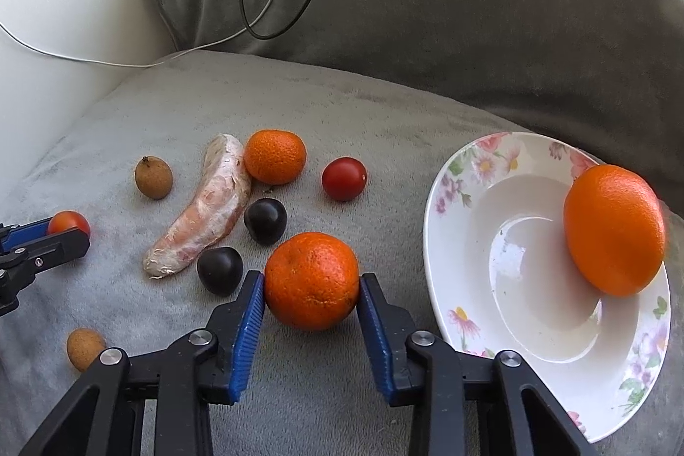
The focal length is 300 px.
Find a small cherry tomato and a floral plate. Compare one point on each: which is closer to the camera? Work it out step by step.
Small cherry tomato: pixel (344, 178), depth ≈ 16.4 cm
Floral plate: pixel (463, 326), depth ≈ 9.9 cm
Depths: 9.9 < 16.4
Answer: floral plate
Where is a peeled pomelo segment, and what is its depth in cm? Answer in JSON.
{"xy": [202, 213], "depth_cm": 15.6}
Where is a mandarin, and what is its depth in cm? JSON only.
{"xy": [311, 281], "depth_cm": 10.5}
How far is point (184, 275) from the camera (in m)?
0.154
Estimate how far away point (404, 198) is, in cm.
17.0
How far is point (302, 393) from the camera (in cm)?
11.1
